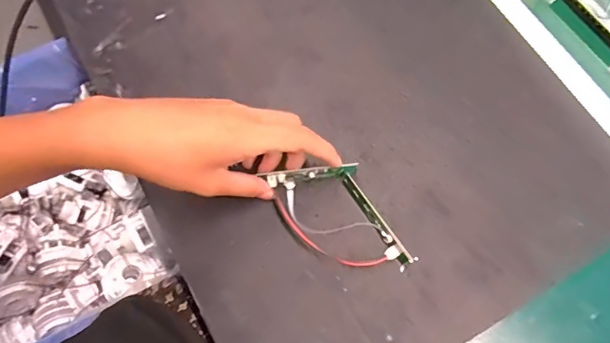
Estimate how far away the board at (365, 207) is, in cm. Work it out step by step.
Edges: (256, 174), (418, 259)
Actual span ≈ 14.5 cm
Apparent span = √((418 - 256)² + (259 - 174)²) = 183 px
Focal length ≈ 440 px
Depth = focal length · actual span / apparent span = 440 · 14.5 / 183 = 34.9 cm
